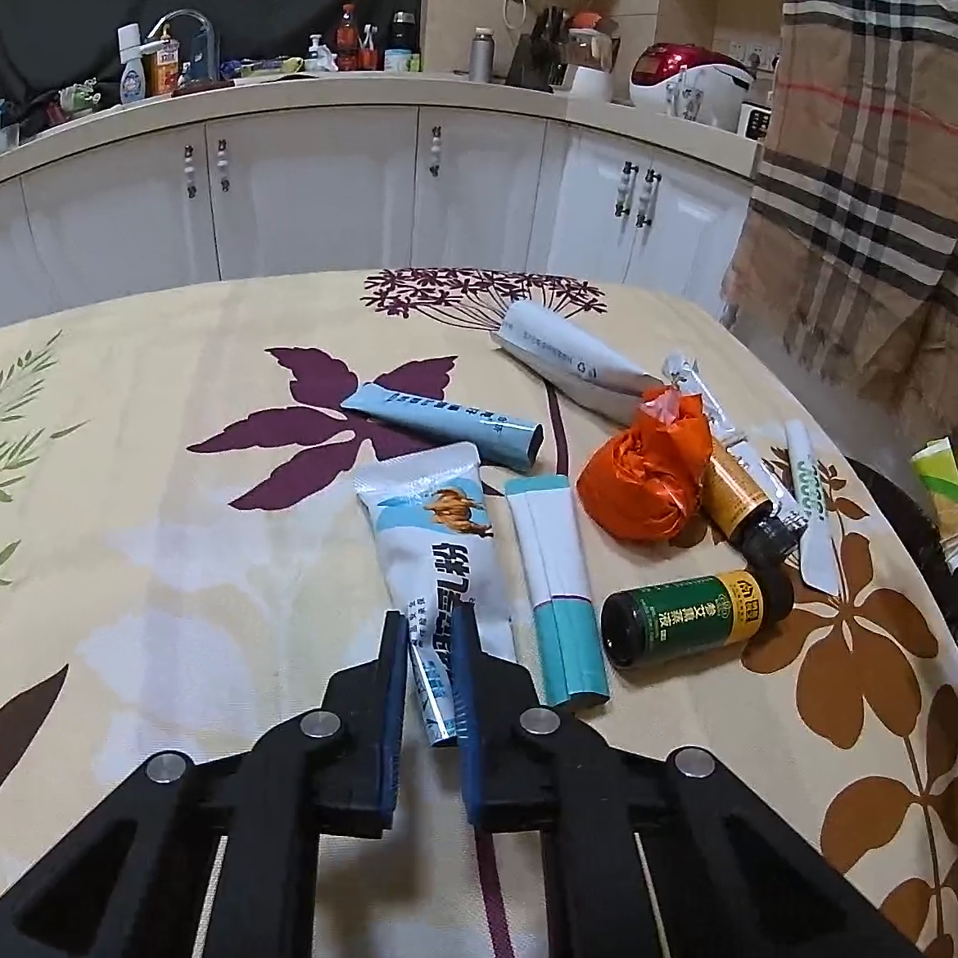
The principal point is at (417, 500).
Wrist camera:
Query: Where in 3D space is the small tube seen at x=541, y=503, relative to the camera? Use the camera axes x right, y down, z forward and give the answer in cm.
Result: [4.0, 0.1, 17.3]
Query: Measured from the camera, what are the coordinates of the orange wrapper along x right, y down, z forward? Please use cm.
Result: [6.8, -0.5, 15.4]
